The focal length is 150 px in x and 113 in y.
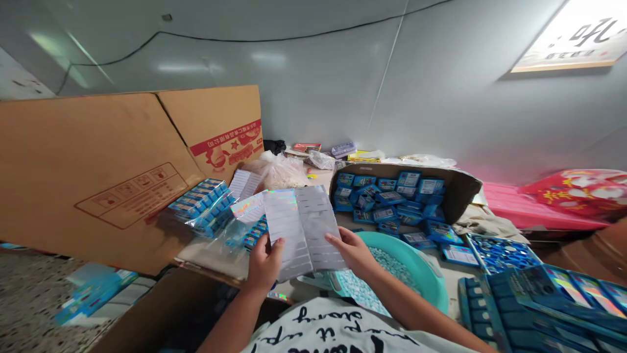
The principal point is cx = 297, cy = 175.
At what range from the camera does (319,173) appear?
1.131m

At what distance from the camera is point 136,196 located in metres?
0.445

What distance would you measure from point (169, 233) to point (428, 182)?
109.8 cm

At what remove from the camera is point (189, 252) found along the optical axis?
2.157 feet

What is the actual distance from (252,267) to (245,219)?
418mm

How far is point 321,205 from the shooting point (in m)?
0.384

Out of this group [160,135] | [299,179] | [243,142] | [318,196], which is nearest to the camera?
[318,196]

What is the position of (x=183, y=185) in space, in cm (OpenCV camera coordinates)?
(-43.1, 4.8, 58.0)

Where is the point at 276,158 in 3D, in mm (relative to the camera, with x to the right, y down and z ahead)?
(-116, -132, 881)

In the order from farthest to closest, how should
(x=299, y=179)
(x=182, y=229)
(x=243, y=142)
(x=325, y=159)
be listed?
(x=325, y=159)
(x=299, y=179)
(x=243, y=142)
(x=182, y=229)

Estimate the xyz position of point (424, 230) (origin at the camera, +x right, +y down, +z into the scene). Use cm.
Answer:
(55.1, 30.6, 65.5)

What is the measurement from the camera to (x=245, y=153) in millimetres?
909

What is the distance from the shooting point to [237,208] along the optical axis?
0.704 m

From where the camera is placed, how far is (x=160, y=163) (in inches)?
18.87

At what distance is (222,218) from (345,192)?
25.05 inches

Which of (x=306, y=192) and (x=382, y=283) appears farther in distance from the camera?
(x=306, y=192)

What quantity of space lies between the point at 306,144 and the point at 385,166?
720 millimetres

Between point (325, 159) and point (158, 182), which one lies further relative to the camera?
point (325, 159)

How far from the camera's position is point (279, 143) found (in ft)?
4.244

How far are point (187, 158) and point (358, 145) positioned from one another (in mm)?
1105

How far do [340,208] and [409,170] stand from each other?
1.295ft

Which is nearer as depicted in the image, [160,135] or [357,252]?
[357,252]

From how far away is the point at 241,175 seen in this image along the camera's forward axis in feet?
2.936
